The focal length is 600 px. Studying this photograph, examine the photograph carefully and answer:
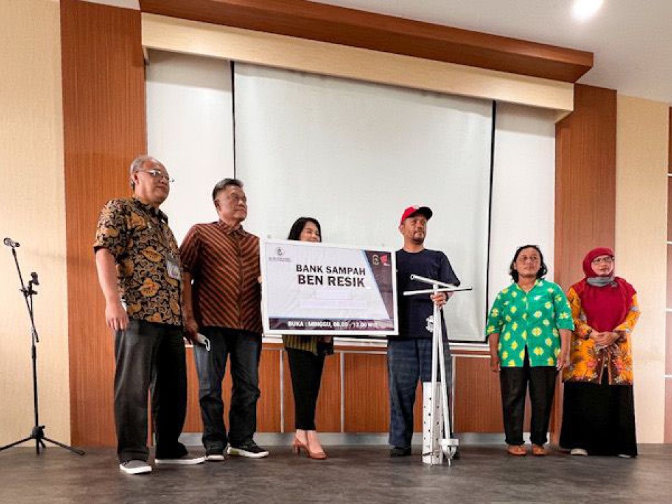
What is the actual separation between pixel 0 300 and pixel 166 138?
4.67 ft

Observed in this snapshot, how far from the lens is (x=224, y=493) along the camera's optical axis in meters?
2.28

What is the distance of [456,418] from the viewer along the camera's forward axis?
4.47 metres

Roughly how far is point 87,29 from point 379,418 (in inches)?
128

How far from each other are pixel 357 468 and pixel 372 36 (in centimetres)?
284

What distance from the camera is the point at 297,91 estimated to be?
13.9 ft

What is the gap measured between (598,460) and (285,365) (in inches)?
80.3

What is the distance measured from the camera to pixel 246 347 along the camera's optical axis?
3.12m

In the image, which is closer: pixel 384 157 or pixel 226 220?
pixel 226 220

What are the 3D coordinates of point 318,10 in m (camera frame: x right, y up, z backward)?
(-0.11, 1.59, -3.95)

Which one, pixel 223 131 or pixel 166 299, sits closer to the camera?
pixel 166 299

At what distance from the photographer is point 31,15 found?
385cm

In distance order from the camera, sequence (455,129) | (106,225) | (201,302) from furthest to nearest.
(455,129) > (201,302) > (106,225)

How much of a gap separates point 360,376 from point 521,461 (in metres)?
1.29

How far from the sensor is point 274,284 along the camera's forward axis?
3021 mm

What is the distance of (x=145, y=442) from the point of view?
269cm

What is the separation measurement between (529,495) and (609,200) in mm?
3365

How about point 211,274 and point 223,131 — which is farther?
point 223,131

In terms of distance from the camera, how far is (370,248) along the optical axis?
327cm

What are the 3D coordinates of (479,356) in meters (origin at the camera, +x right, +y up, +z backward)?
(1.10, -0.80, -4.56)

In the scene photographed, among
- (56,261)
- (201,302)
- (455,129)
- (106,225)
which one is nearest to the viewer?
(106,225)

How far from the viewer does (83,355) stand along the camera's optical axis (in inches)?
149

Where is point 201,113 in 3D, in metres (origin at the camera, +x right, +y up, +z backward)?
(-0.91, 0.94, -4.09)
